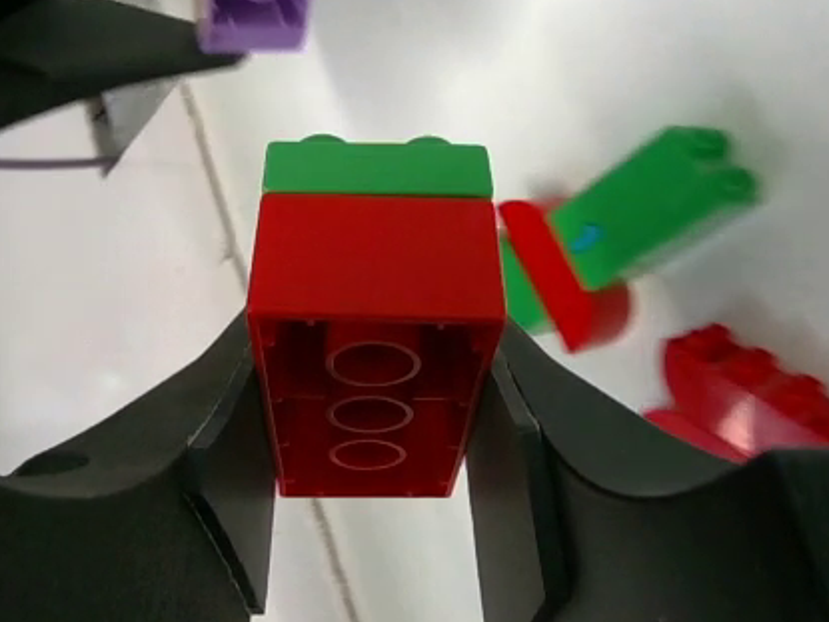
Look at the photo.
> Going from the top of the image toward the bottom, which do you get to later: the green brick at 316,165 or the red block at 378,293?
the red block
> With x increasing to the right across the image, is the x-coordinate of the green lego at 680,185 greater than that of the green brick at 316,165?
yes
> Relative to the red lego at 752,409, does the green brick at 316,165 belong to the foreground or the background of the shot?
the foreground
> Suppose each object is pasted where the other one was. Is the green brick at 316,165 now to the right or left of the green lego at 680,185?
right
> Which would take more wrapping paper to cover completely, the green brick at 316,165 or the green lego at 680,185?
the green lego
> Would a student be correct in claiming the camera is closer to the red block at 378,293 than to the red lego at 752,409?
yes
